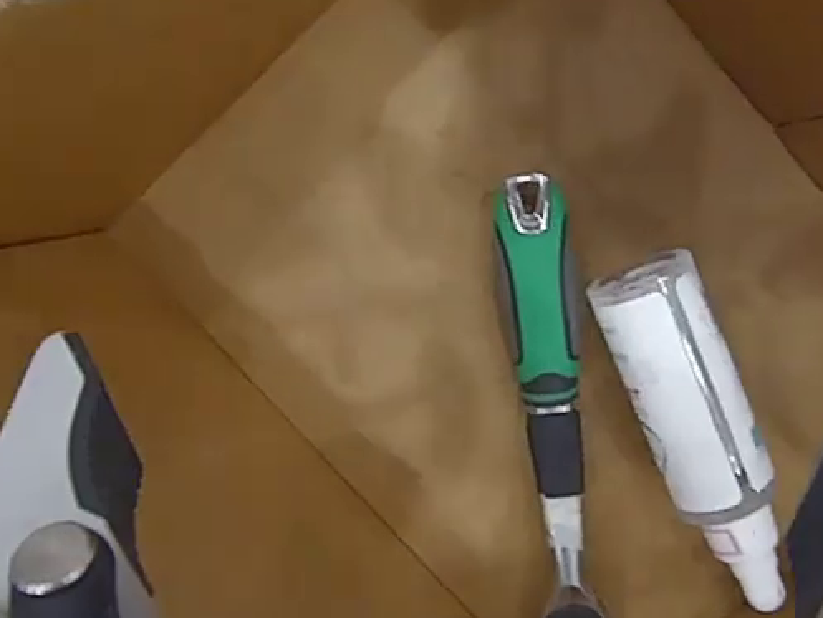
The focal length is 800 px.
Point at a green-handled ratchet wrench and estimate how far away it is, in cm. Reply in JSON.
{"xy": [543, 340], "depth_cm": 29.0}
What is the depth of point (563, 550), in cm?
30.4
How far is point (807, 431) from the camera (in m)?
0.310
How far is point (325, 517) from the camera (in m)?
0.288
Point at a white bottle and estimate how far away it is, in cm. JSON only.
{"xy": [684, 408], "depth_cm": 27.3}
